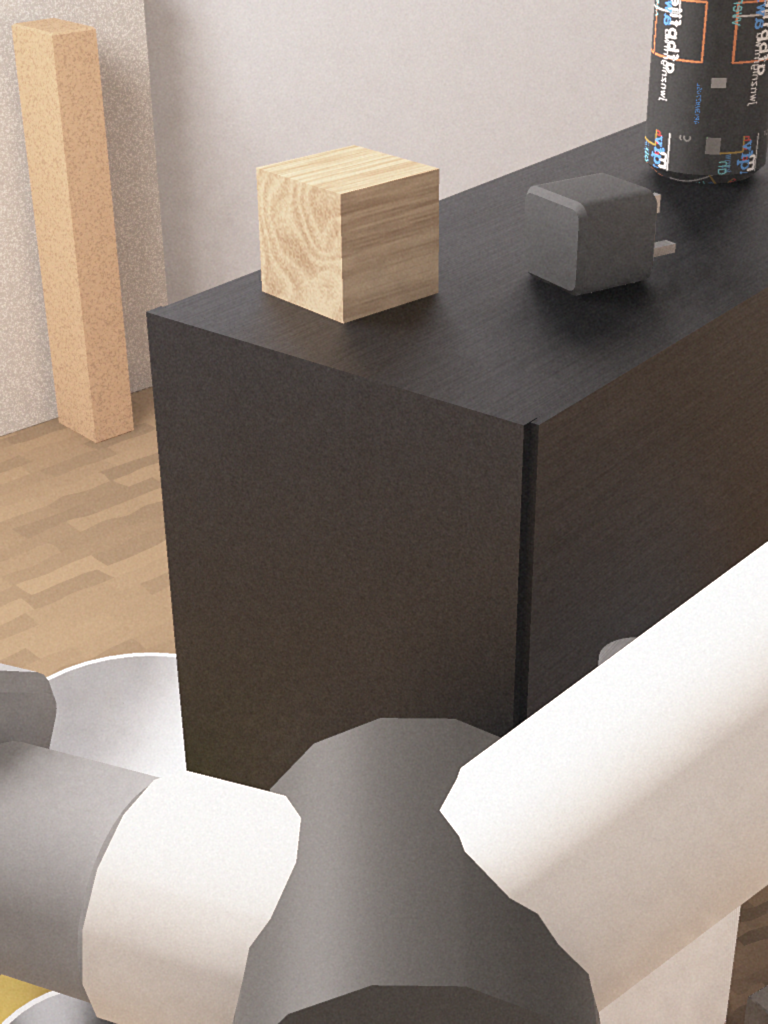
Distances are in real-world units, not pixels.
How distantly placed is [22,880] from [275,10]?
2948 mm

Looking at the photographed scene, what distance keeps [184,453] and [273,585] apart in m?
0.07

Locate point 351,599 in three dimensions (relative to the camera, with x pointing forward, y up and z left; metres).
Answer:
(0.620, -0.036, 0.013)

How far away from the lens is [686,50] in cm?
76.6

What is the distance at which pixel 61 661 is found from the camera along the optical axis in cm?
222.7

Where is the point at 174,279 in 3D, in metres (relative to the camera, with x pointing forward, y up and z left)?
(3.289, 0.503, 0.454)

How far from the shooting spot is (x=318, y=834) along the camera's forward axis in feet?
1.12

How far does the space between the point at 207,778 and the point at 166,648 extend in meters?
1.91

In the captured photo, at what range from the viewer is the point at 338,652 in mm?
638

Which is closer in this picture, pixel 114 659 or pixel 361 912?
pixel 361 912

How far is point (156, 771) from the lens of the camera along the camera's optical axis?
3.201 feet

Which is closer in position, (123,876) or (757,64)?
(123,876)

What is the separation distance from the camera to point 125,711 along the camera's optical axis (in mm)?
988

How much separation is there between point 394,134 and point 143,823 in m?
3.04

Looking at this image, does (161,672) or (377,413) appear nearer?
(377,413)

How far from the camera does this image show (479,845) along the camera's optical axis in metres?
0.33

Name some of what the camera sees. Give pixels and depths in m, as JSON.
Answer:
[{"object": "charger", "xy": [591, 233], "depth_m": 0.630}]

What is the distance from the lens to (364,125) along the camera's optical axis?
10.621 feet
